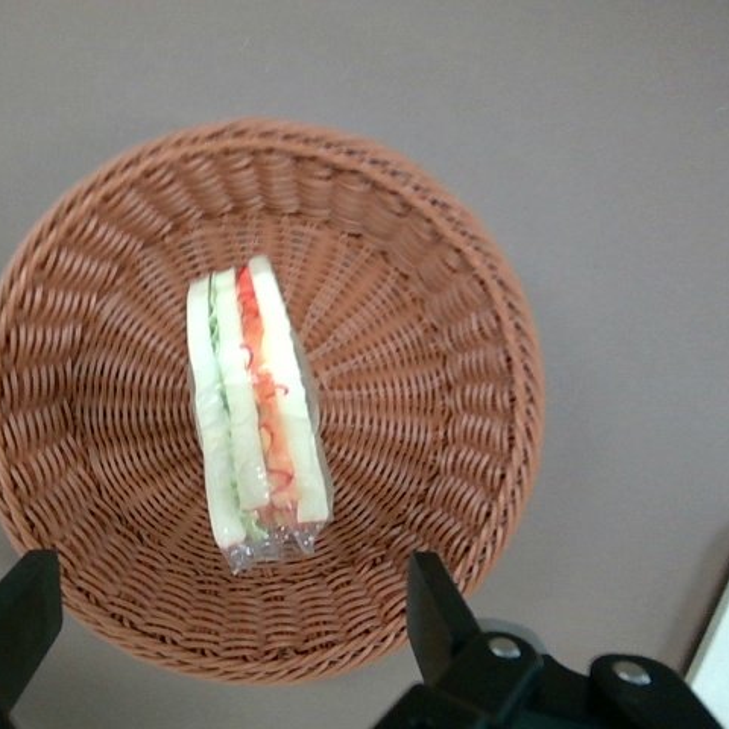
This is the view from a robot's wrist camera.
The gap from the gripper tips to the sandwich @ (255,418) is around 9 centimeters.
